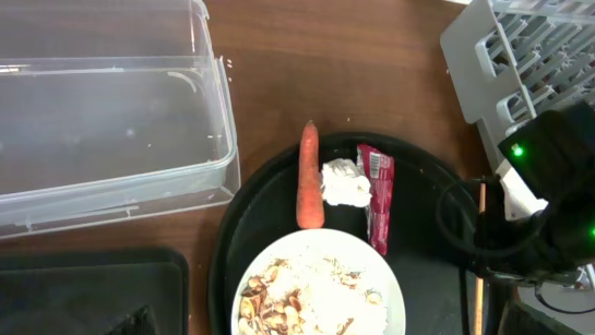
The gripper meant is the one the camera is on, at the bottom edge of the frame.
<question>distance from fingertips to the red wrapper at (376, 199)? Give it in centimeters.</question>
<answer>34.5</answer>
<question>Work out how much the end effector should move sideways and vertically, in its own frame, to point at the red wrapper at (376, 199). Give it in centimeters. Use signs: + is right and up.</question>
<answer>(5.4, -12.1)</answer>
